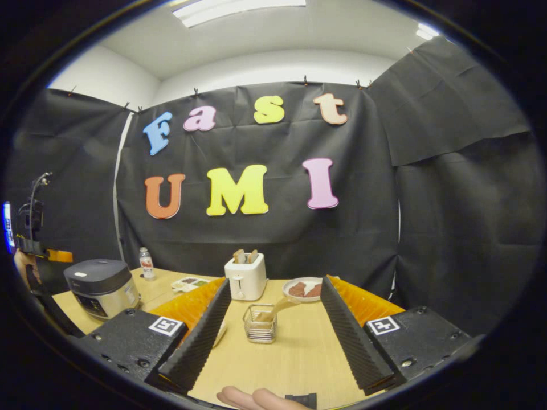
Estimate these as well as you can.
The point at 363,109 and the point at 377,236: distance in meters?

~0.954 m

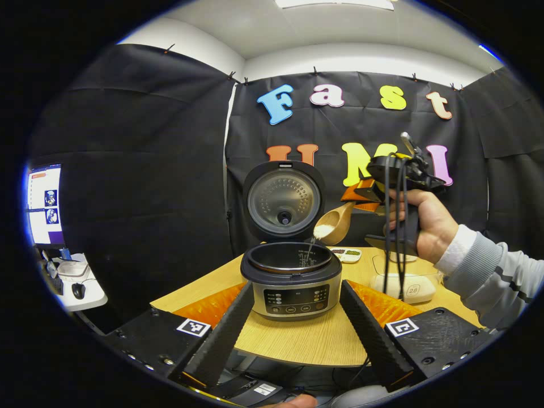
The point at 176,178 and the point at 212,129: distance in meters?

~0.422 m

